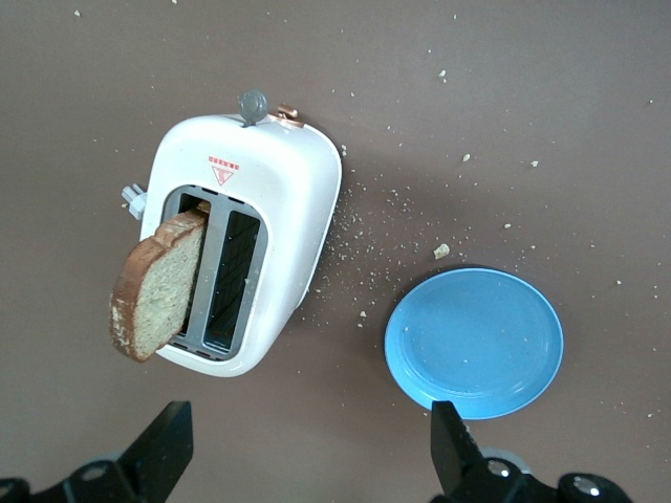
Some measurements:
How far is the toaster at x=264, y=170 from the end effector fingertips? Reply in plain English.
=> approx 0.188m
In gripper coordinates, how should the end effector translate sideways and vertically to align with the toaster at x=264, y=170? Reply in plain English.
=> To center the toaster at x=264, y=170 on the tool axis, the gripper moves 0.044m to the left and 0.113m up.
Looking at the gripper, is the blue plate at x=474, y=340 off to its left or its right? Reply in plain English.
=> Right, I think.
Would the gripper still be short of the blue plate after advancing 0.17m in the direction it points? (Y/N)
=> Y
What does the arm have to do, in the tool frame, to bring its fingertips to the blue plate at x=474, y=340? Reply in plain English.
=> Move the gripper 0.172m to the right, 0.067m down and 0.318m forward.
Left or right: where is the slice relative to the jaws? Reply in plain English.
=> I'd say left.
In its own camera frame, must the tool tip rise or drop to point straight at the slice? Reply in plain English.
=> Up, as the camera sees it.
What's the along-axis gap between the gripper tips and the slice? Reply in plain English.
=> Around 0.128m to go.
